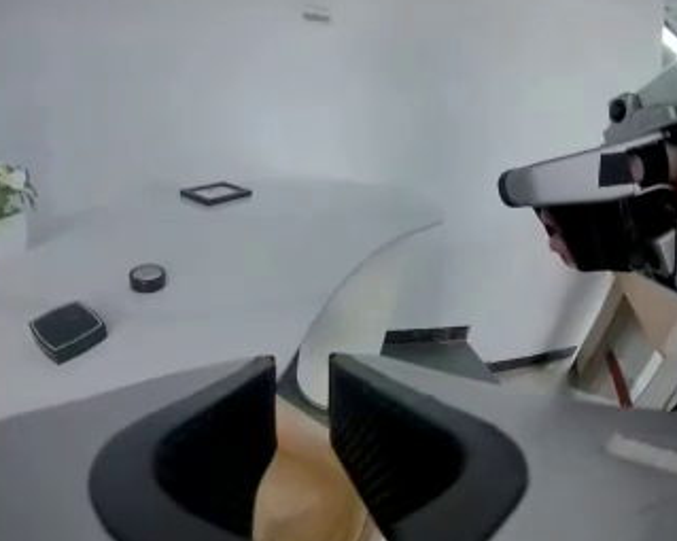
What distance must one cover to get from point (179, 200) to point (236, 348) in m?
0.531

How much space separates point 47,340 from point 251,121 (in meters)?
0.925

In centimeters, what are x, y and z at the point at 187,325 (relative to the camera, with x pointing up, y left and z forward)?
(-6.9, 17.2, 35.1)

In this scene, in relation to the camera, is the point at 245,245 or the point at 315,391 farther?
the point at 315,391

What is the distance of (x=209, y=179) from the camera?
3.402 ft

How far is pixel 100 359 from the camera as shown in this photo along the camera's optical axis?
277mm

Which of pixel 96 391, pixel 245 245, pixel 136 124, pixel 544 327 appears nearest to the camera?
pixel 96 391

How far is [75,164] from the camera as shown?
0.897m

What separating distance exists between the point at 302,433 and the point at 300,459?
5.4 cm

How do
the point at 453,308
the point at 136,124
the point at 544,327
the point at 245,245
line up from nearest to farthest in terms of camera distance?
the point at 245,245 < the point at 136,124 < the point at 453,308 < the point at 544,327

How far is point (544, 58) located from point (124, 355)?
5.397 ft

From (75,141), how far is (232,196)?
2.348 ft

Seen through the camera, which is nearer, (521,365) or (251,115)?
(251,115)

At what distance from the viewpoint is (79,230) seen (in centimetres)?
48.7

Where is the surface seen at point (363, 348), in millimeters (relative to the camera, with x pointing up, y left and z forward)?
(-273, -89, 1125)

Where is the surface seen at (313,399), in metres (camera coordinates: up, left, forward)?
(-0.491, 0.090, 1.203)

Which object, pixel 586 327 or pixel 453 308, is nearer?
pixel 453 308

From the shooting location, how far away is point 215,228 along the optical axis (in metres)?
0.600

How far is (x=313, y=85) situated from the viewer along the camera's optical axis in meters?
0.952

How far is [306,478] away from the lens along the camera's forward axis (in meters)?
0.465

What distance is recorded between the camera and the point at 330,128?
1.037m

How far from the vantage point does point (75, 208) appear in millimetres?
974

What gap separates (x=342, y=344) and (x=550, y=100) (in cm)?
133.1
